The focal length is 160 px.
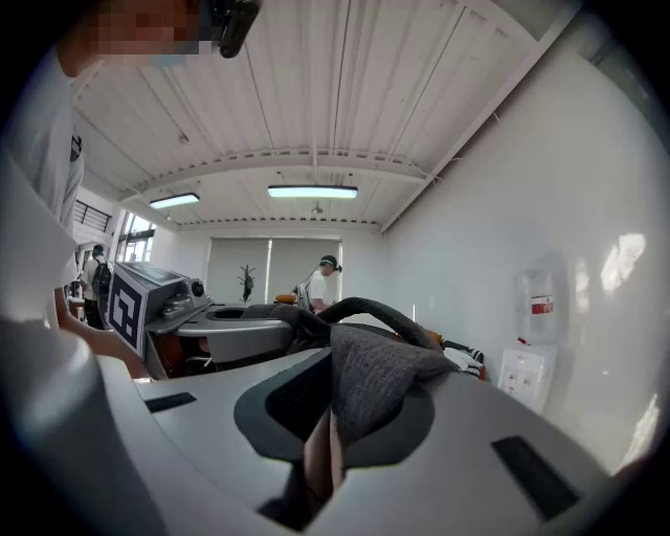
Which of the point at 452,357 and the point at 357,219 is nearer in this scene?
the point at 452,357

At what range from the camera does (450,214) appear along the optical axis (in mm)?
1523

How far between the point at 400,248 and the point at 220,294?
12.786 feet

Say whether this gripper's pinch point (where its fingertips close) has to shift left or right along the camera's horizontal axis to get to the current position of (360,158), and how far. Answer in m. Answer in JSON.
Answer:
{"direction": "right", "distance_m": 0.276}

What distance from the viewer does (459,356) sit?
1021 mm

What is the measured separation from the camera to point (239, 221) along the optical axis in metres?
3.130

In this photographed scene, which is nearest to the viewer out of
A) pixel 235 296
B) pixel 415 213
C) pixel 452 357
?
pixel 452 357

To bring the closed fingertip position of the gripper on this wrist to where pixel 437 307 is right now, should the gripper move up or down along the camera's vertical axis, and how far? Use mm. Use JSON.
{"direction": "down", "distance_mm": 413}

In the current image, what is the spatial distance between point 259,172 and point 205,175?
2.332 ft

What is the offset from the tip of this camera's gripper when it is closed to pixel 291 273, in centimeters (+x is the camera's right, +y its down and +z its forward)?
(-98.9, 4.1, 319.3)

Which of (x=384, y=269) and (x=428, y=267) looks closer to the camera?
(x=428, y=267)

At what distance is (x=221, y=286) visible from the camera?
3.060 metres

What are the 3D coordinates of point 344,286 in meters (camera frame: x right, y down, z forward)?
(0.141, 0.348, 3.209)

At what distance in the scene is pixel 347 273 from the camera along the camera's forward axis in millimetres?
3261

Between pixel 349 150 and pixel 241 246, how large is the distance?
9.900ft

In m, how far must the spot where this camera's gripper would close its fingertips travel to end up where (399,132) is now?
1.948

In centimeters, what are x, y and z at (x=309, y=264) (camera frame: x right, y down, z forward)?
(-61.8, -10.8, 335.9)

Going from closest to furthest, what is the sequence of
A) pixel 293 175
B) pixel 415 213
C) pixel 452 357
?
pixel 452 357
pixel 293 175
pixel 415 213

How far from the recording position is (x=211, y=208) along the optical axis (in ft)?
8.228

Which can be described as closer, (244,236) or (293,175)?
(293,175)

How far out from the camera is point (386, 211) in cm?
290.9

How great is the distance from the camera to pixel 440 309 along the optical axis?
1.679 meters

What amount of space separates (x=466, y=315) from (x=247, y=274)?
10.810 feet

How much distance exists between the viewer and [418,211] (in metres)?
2.195

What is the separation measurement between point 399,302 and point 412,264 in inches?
30.55

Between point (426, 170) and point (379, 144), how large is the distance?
0.697 metres

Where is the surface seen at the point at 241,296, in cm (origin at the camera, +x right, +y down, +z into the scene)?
(-209.5, 59.4, 308.6)
